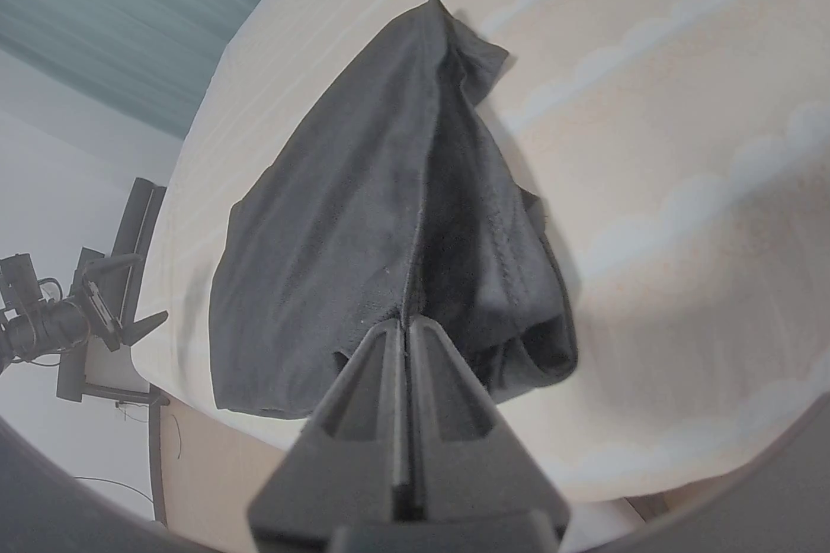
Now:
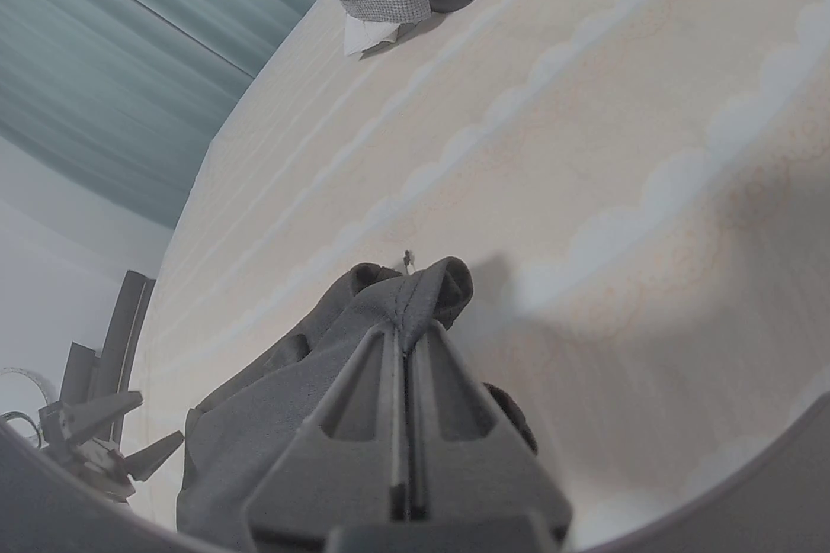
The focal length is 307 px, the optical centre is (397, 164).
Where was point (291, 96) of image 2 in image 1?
out of view
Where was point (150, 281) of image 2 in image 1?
[158, 186]
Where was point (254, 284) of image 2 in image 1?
[301, 95]
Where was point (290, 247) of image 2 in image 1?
[337, 59]
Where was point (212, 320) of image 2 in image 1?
[254, 143]
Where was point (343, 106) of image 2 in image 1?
out of view
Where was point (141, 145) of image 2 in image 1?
[155, 53]
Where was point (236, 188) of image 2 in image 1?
[272, 57]
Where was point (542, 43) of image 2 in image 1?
out of view
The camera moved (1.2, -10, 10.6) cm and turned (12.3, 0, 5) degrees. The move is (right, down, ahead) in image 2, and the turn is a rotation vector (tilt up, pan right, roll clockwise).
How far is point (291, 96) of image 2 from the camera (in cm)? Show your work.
Match in image 1: out of view, so can't triangulate
Estimated depth: about 46.9 cm
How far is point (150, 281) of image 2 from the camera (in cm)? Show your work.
Match in image 1: (158, 186)
Lens distortion: too large to triangulate
Estimated depth: about 180.9 cm
